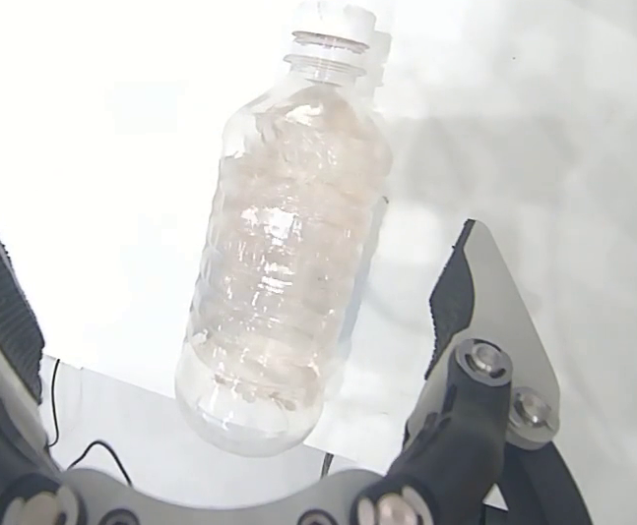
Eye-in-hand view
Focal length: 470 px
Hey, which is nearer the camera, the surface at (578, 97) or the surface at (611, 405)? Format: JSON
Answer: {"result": "surface at (578, 97)"}
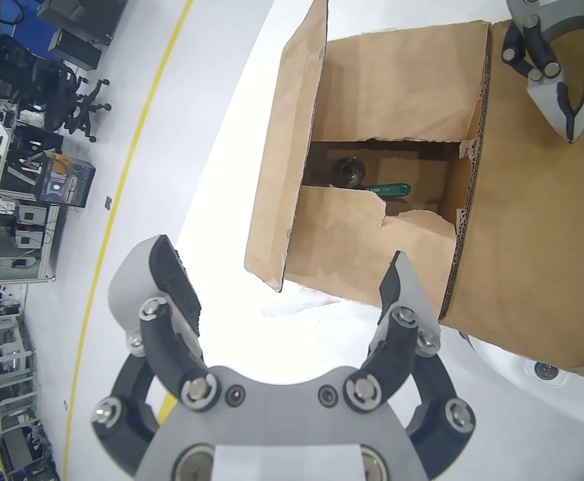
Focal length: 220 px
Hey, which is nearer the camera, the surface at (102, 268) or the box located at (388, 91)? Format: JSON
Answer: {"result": "box located at (388, 91)"}
